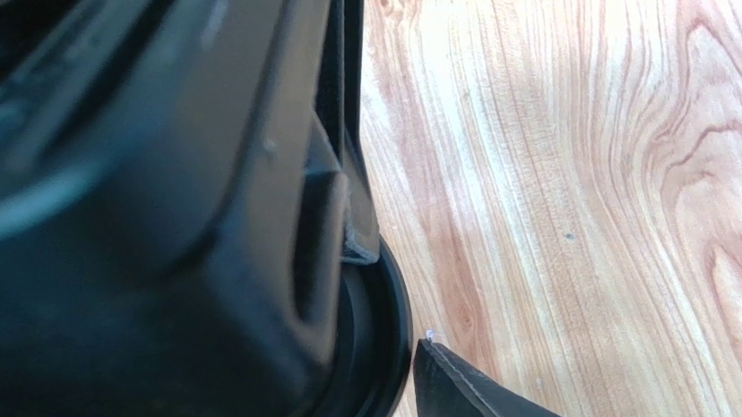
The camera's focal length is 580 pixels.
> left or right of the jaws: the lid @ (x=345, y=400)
Right
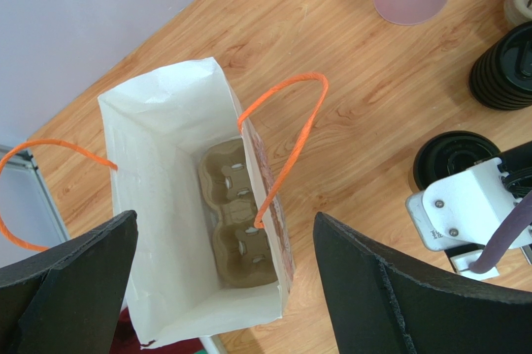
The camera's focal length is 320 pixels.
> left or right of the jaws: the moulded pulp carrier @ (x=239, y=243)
Right
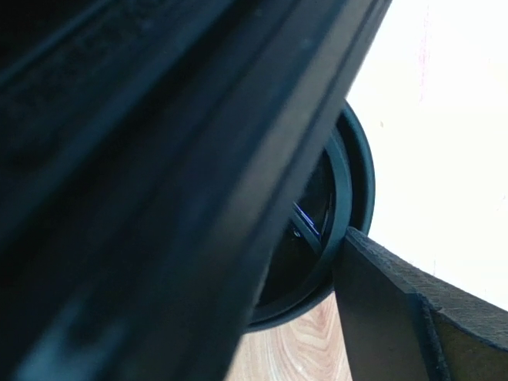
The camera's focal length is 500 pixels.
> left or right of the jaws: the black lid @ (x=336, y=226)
Right
